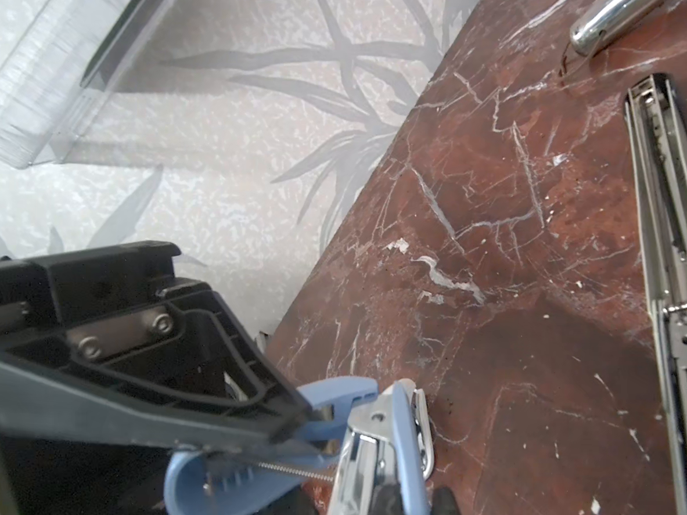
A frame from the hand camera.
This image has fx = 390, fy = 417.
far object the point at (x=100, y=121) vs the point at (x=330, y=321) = point at (x=100, y=121)
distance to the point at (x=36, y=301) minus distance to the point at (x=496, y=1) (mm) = -406
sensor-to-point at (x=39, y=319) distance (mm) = 143
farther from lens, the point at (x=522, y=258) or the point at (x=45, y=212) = point at (x=45, y=212)
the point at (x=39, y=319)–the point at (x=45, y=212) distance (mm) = 554
